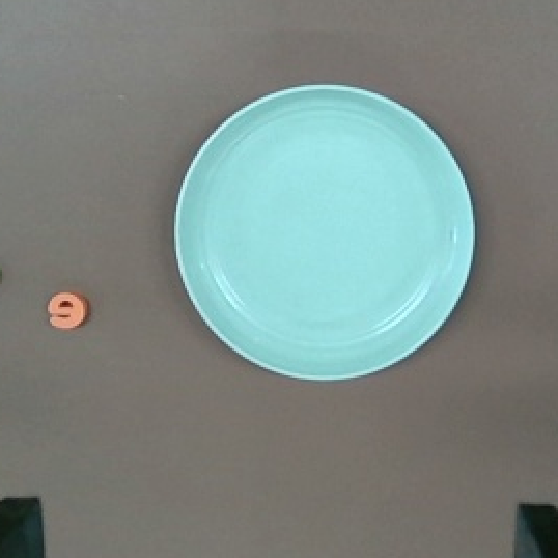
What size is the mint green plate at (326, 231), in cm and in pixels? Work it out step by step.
Actual span ≈ 19.9 cm
Opposite edges: (220, 128), (430, 337)
Span in the image = √((430 - 220)² + (337 - 128)²) = 296 px
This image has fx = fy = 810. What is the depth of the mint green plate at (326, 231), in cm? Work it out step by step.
Depth = focal length · actual span / span in the image = 810 · 19.9 / 296 = 54.5 cm
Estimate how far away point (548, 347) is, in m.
0.571
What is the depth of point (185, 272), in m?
0.537
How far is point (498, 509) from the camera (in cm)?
59.0
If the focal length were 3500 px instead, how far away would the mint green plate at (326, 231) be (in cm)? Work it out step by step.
Depth = focal length · actual span / span in the image = 3500 · 19.9 / 296 = 235.3 cm
